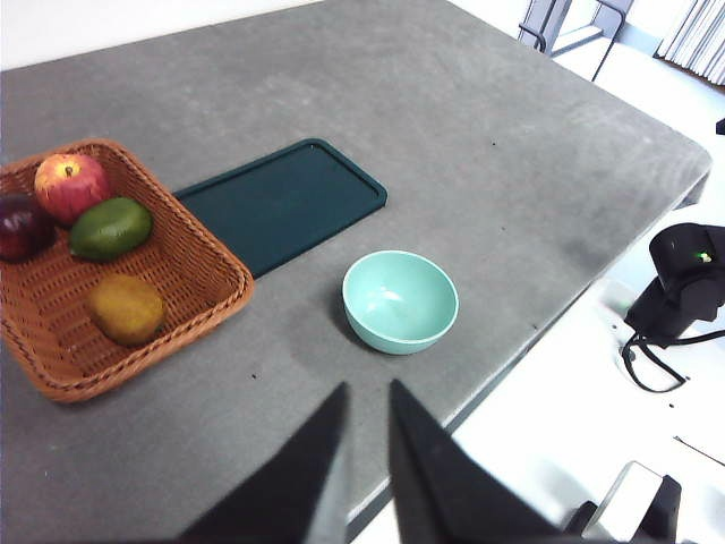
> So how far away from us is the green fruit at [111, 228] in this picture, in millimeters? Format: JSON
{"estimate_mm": 515}
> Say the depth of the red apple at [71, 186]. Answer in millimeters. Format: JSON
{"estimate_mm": 519}
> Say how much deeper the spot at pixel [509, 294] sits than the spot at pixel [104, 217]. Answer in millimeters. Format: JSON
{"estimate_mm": 109}
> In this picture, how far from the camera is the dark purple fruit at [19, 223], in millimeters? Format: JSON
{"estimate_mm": 495}
